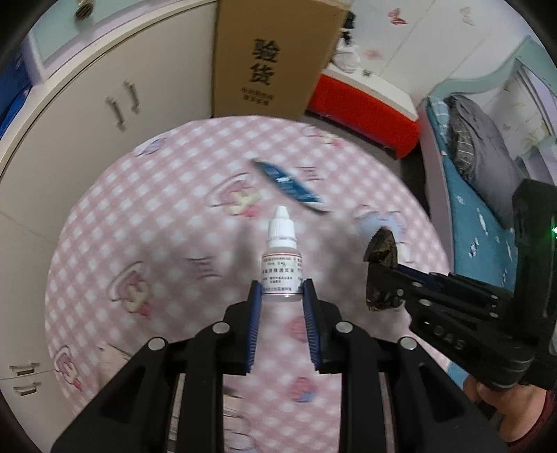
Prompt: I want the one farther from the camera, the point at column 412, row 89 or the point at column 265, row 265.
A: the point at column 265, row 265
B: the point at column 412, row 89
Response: B: the point at column 412, row 89

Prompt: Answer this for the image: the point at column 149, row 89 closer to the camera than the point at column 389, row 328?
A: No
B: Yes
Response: A: No

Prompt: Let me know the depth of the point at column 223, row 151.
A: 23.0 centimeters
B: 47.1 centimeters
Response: A: 23.0 centimeters

